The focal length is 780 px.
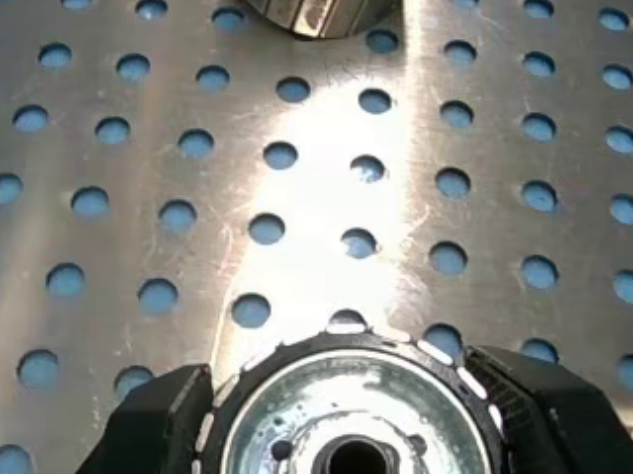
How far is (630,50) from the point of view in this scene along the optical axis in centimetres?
15.8

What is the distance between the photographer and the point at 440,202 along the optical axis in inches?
5.26

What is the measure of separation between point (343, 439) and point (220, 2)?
0.097 m

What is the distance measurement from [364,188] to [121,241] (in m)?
0.042

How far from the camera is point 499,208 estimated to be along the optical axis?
0.439 feet

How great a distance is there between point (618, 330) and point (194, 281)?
0.220 ft

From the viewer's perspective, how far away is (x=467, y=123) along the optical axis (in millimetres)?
145

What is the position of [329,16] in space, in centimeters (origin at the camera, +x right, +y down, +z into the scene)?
(0.2, -4.0, 14.6)

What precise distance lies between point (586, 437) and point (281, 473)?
0.117ft

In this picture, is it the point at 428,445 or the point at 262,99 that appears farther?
the point at 262,99

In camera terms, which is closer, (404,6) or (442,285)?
(442,285)

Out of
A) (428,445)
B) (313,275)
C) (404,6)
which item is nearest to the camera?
(428,445)

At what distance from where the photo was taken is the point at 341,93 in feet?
0.475

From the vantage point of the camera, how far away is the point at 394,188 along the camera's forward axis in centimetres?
13.4

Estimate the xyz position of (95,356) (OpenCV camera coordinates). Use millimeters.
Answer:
(-33, 18, 112)

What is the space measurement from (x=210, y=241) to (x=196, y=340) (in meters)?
0.018

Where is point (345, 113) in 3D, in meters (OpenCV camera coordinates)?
(0.005, -0.022, 0.142)

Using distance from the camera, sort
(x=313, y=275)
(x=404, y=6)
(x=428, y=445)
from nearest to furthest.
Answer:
(x=428, y=445) → (x=313, y=275) → (x=404, y=6)

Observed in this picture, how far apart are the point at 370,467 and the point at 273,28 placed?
9.2 centimetres

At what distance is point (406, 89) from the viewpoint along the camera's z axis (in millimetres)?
146

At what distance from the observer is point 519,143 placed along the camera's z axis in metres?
0.142

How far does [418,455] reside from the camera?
9.3 centimetres
